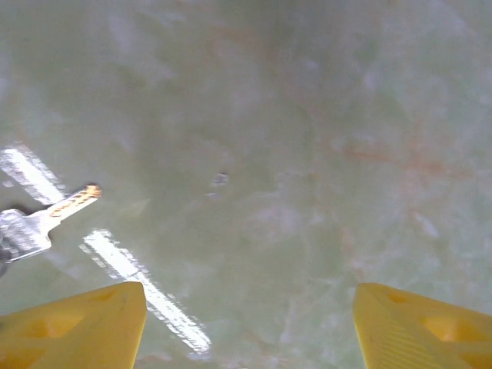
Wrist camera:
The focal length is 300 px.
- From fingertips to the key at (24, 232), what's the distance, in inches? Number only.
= 4.3
